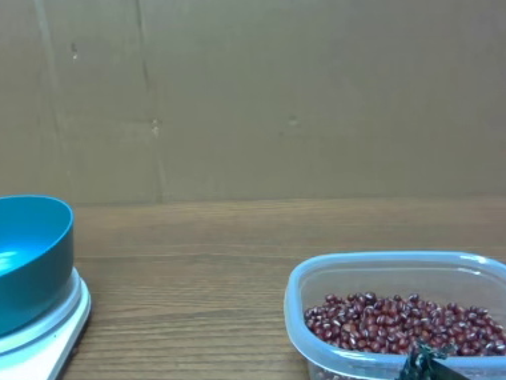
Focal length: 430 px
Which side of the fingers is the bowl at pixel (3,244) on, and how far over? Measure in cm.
19.6 to the left
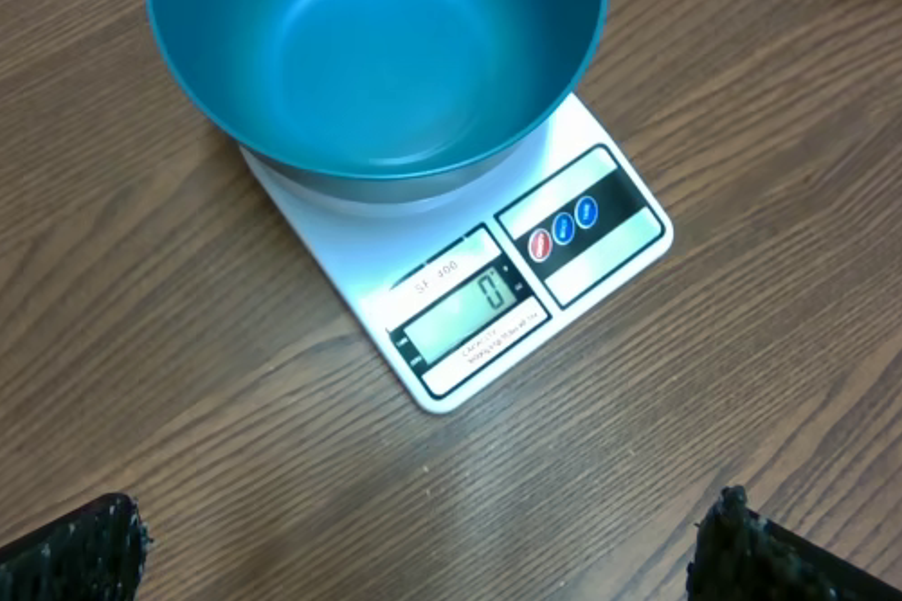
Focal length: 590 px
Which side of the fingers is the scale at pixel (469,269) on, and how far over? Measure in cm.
1.9 to the right
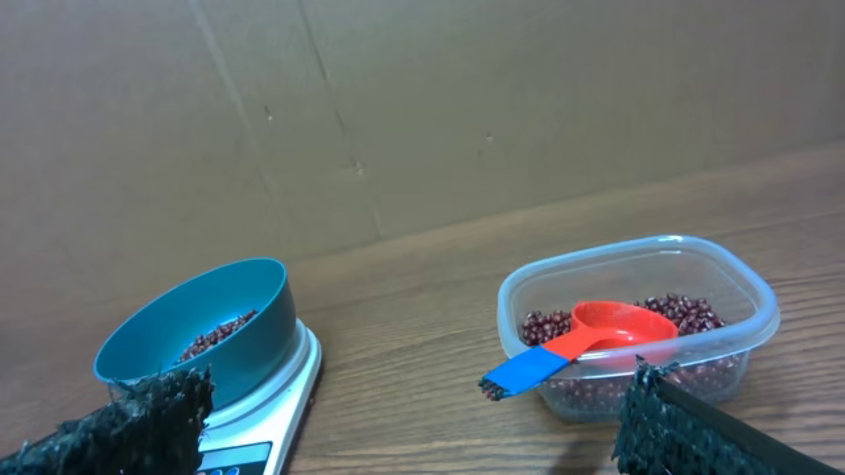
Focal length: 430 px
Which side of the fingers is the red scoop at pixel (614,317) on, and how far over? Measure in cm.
14.0 to the right
